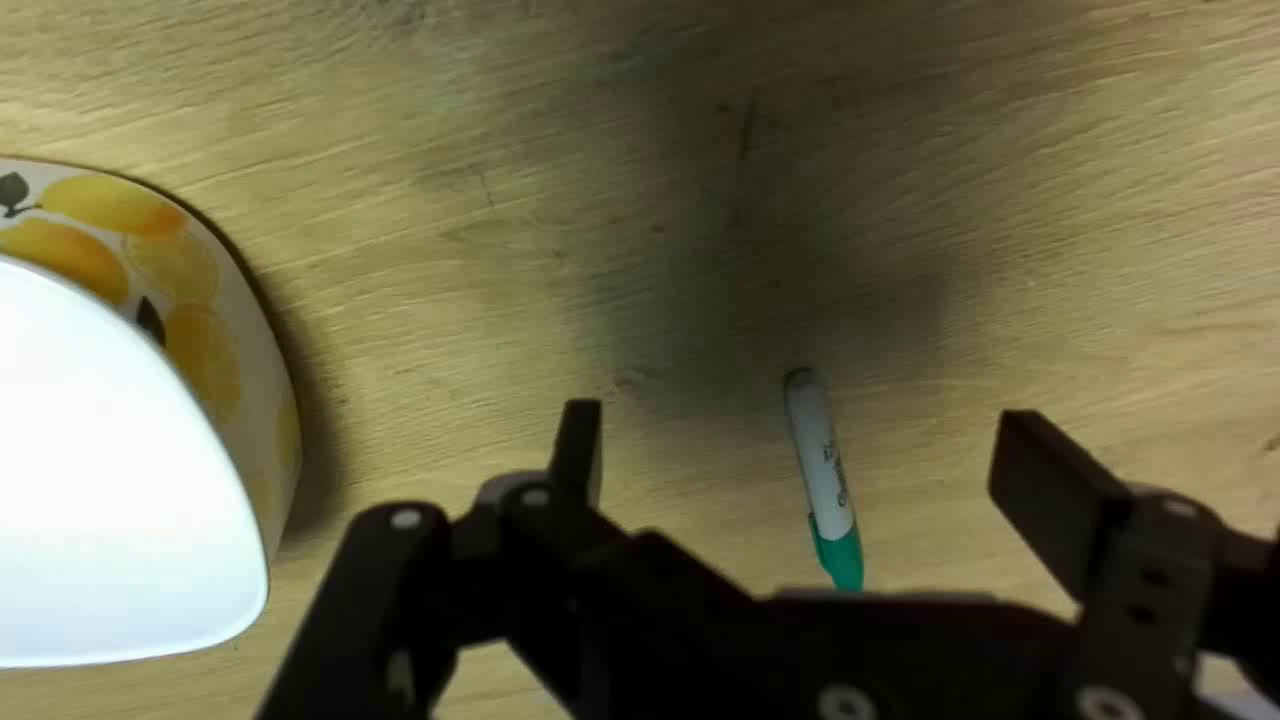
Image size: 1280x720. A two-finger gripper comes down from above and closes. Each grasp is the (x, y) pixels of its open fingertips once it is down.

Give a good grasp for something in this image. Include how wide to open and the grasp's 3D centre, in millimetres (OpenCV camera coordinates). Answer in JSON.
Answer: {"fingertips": [[776, 481], [864, 460]], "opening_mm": 39, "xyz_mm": [77, 48, 322]}

